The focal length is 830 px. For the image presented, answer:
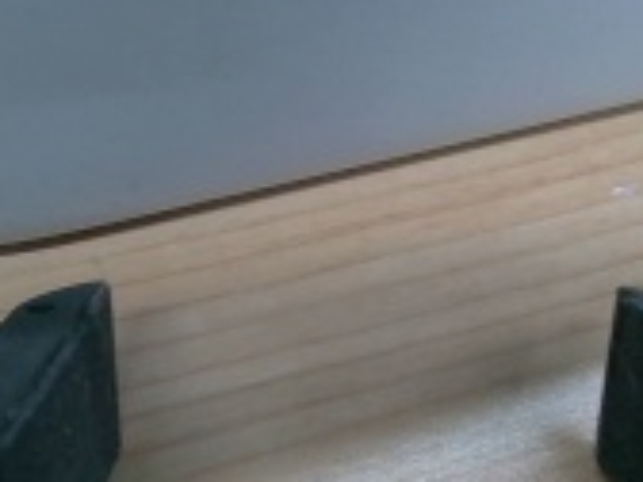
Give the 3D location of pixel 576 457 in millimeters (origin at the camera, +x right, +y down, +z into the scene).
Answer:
(33, 28, 107)

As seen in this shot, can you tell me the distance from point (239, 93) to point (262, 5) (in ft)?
0.046

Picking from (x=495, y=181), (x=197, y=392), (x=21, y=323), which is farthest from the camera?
(x=495, y=181)

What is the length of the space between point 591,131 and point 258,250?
58 mm

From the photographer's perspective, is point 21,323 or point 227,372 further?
point 227,372

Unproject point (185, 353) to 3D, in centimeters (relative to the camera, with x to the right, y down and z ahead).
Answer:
(-1.9, 1.6, 11.2)

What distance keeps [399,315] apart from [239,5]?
0.158 ft

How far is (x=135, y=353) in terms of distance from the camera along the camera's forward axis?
11.2 cm

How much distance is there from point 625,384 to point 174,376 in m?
0.057

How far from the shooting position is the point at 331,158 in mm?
122

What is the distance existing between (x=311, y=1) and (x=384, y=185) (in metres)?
0.041

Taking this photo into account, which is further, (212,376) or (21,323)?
(212,376)

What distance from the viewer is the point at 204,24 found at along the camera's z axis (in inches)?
3.69

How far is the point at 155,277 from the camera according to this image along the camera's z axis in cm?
11.9

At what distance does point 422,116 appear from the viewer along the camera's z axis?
0.121 metres

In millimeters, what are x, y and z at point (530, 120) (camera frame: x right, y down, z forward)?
(32, -18, 131)

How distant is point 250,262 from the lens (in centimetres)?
12.1

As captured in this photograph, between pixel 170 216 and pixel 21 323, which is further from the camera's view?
pixel 170 216

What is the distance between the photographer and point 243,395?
0.110 m

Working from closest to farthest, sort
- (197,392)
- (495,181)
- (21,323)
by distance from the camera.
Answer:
1. (21,323)
2. (197,392)
3. (495,181)

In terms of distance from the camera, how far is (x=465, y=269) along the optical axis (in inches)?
4.80

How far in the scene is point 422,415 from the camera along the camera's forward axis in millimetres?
109

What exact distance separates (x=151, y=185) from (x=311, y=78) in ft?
0.089
